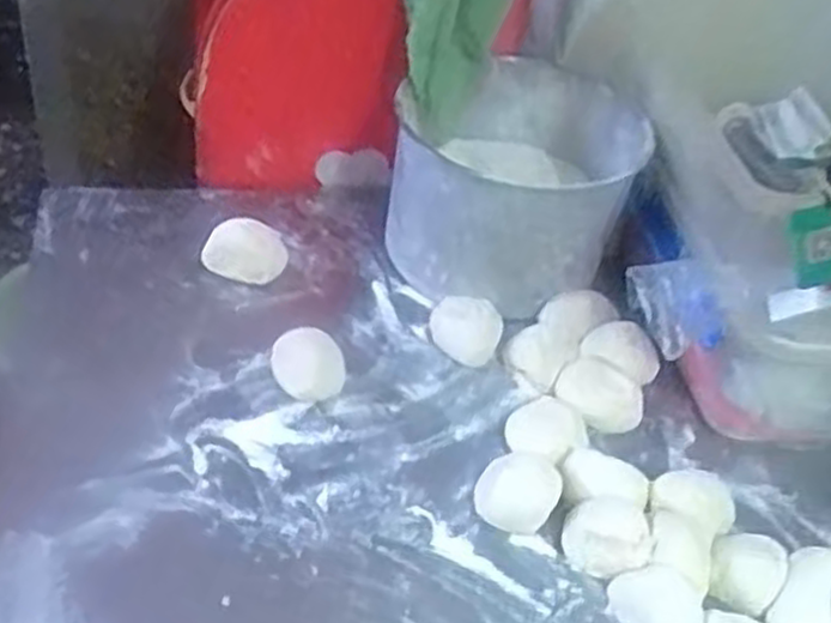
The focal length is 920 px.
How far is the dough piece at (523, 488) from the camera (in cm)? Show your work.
Edge pixels: (473, 493), (562, 493)
True span ~ 6.4 cm
Span in pixels = 562 - 473 = 89 px
Distance from the camera = focal length * true span / span in pixels = 920 * 6.4 / 89 = 66.2 cm
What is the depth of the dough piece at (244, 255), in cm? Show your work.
Edge pixels: (200, 254), (289, 255)
True span ~ 7.8 cm
Span in pixels = sqrt((289 - 200)**2 + (255 - 254)**2) = 89 px
Distance from the camera = focal length * true span / span in pixels = 920 * 7.8 / 89 = 80.6 cm
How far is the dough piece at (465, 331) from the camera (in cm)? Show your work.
Edge pixels: (428, 329), (503, 329)
True span ~ 6.3 cm
Span in pixels = 503 - 428 = 75 px
Distance from the camera = focal length * true span / span in pixels = 920 * 6.3 / 75 = 77.3 cm
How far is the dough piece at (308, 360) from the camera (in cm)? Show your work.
Edge pixels: (270, 363), (345, 363)
True span ~ 5.9 cm
Span in pixels = 345 - 270 = 75 px
Distance from the camera = focal length * true span / span in pixels = 920 * 5.9 / 75 = 72.4 cm
